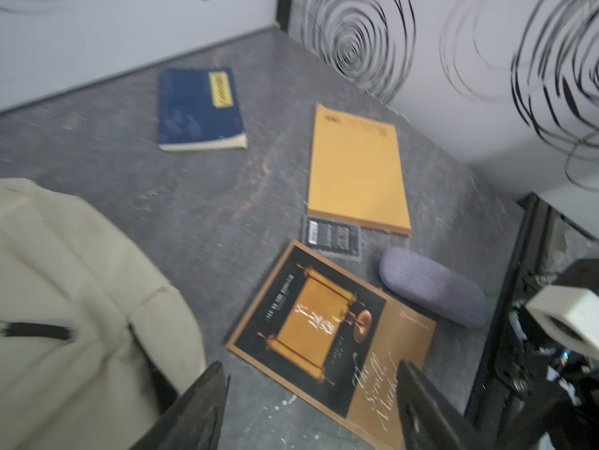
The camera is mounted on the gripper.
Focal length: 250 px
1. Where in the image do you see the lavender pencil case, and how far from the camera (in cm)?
<434, 286>, 33 cm
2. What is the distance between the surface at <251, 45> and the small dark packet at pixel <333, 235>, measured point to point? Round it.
roughly 48 cm
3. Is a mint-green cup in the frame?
no
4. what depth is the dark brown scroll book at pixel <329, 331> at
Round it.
roughly 30 cm
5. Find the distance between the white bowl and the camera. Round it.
No white bowl in view, so I can't say.
